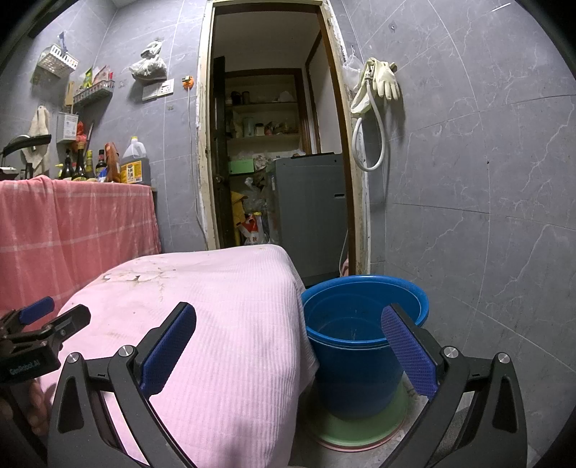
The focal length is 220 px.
- the surface at (x=402, y=305)–the surface at (x=348, y=204) distance: 0.770 m.
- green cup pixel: No green cup in this image.
- distance camera to the surface at (x=333, y=219): 1.403 m.
